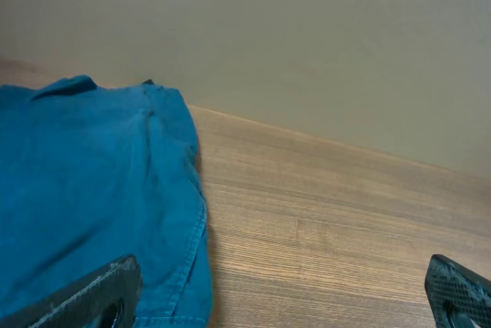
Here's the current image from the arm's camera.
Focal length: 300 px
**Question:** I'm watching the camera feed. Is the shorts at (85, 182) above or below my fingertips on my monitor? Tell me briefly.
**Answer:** In the photo, the shorts at (85, 182) is above the fingertips.

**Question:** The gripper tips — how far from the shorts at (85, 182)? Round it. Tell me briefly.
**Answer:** The gap from the gripper tips to the shorts at (85, 182) is around 10 inches.

